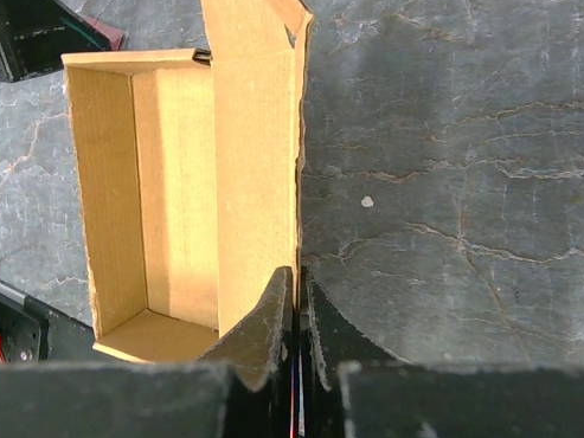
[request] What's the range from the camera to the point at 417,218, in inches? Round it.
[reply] 10 in.
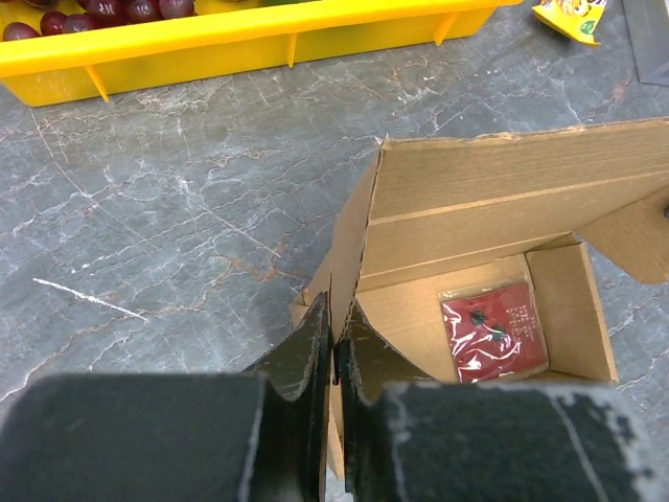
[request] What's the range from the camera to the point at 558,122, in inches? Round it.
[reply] 14 in.
